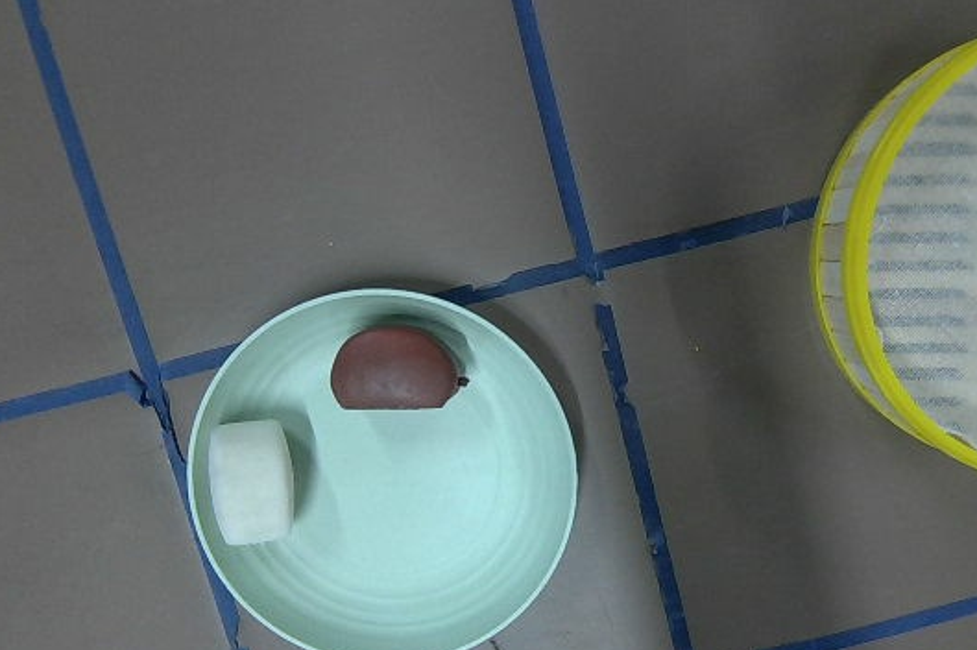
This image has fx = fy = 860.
Does the width of the white bun exceed 20 millimeters? Answer yes or no.
=> Yes
From the image, estimate how long the white bun really is. In millimetres, please. Leave out the unit.
=> 63
